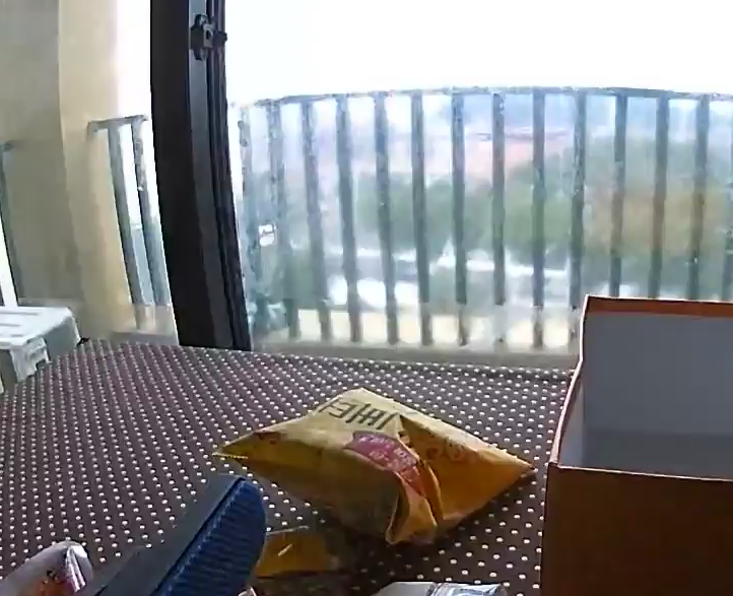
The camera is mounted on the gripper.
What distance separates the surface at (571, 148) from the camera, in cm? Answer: 68.3 cm
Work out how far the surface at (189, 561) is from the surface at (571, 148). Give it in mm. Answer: 684 mm
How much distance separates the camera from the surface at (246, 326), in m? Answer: 0.898 m
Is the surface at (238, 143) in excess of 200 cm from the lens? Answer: no
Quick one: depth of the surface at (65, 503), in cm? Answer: 42.7 cm
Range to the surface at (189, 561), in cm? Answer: 8.7 cm
